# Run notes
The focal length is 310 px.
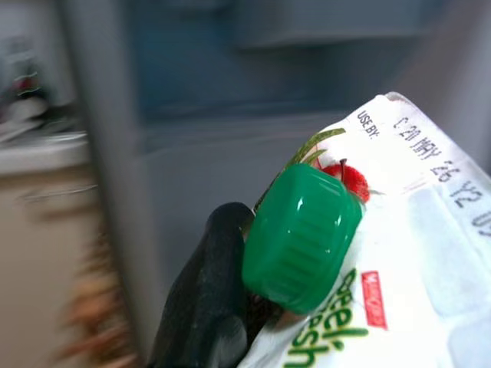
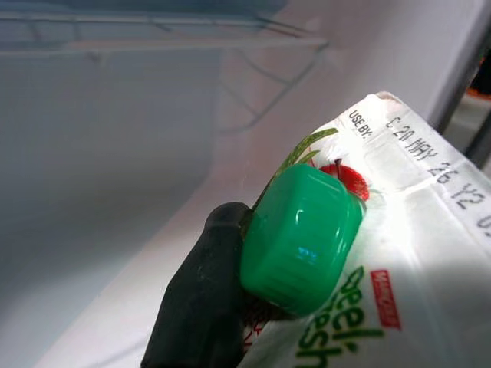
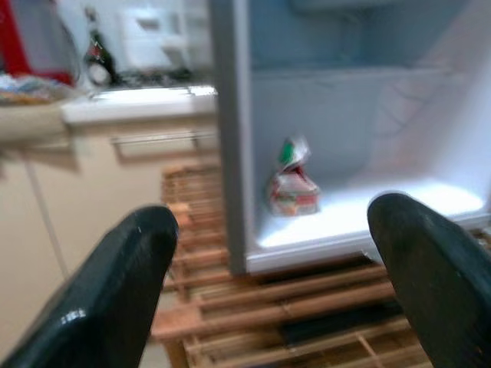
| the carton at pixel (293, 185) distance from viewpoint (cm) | 41.4 |
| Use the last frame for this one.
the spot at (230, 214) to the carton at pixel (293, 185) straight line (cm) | 11.2 |
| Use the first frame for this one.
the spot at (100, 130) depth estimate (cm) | 19.6 |
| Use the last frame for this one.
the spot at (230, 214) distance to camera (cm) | 34.2 |
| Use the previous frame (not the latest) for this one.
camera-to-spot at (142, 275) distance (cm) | 28.3 |
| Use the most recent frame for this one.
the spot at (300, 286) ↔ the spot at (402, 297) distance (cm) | 31.8 |
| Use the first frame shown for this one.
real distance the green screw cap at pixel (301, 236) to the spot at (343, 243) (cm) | 0.9 |
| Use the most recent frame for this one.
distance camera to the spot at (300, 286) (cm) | 38.7 |
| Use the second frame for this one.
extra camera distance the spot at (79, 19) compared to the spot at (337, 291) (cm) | 20.0 |
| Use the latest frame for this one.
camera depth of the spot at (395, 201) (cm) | 9.0 |
